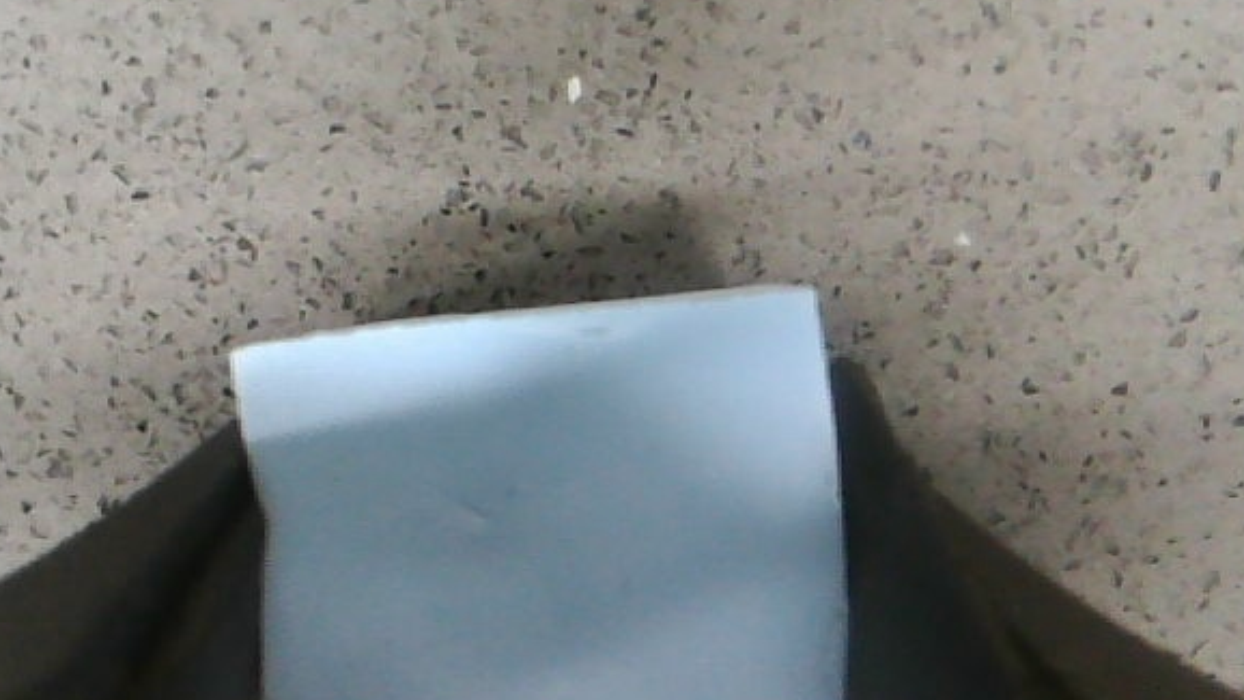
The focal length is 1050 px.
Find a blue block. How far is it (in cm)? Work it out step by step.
Pixel: (543, 552)
Endpoints: (266, 608), (845, 554)
Span in the image = sqrt((845 - 266)^2 + (608 - 554)^2) = 582 px
True span ≈ 5.6 cm
Distance from the camera = focal length * true span / span in the image = 1050 * 5.6 / 582 = 10.1 cm
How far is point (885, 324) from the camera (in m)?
0.162
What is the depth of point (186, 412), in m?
0.161
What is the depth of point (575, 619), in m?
0.102
